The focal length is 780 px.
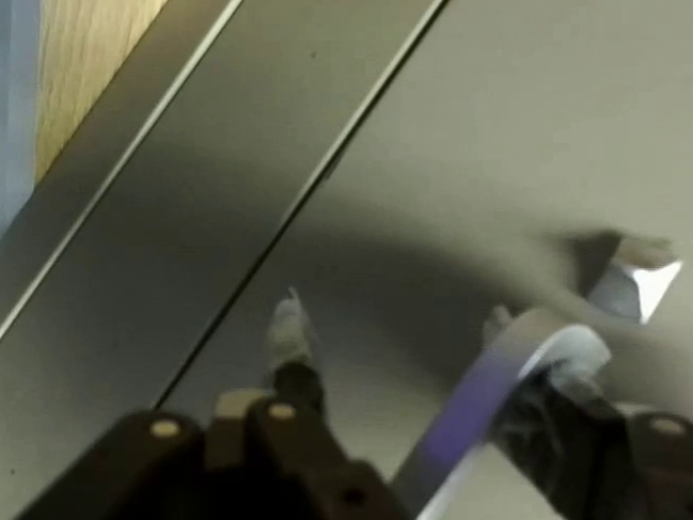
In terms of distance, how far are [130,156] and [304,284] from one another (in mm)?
104

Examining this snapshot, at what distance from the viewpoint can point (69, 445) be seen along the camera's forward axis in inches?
9.67

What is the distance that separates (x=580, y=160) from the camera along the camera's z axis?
0.629 ft

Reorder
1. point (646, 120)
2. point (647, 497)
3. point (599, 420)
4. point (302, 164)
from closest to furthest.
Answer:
1. point (647, 497)
2. point (599, 420)
3. point (646, 120)
4. point (302, 164)

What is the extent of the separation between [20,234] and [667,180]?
0.23 m

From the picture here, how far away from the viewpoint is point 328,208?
0.758ft

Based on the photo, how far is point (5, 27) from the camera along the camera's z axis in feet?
1.05

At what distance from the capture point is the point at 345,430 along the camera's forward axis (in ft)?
0.64

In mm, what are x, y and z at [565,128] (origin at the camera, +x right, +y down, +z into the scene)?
(52, -31, 198)

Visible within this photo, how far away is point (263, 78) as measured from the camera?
0.27m

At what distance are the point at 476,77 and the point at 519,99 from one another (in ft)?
0.06

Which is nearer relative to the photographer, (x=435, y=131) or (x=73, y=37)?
(x=435, y=131)

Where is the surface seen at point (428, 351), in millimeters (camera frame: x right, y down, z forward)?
(20, 23, 193)

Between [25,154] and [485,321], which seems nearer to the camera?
[485,321]

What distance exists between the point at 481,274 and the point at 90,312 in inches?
5.55

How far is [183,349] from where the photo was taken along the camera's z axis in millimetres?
237

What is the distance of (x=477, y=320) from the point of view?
0.19 m
